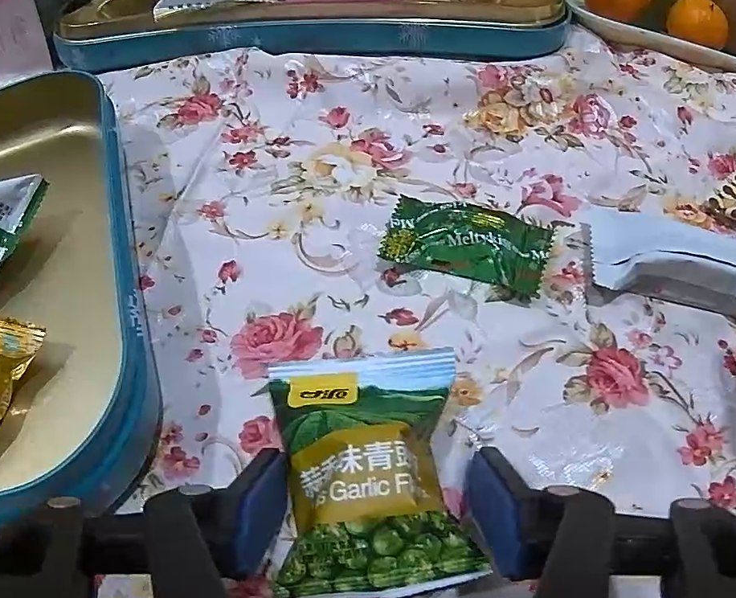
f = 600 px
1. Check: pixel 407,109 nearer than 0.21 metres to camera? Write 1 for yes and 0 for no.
0
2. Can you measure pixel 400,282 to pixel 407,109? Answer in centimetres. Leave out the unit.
10.2
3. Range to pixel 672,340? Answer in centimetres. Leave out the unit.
18.6
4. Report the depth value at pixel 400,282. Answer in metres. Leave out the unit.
0.204
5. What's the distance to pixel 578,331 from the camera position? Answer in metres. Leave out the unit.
0.190
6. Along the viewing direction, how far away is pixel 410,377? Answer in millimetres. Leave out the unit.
163
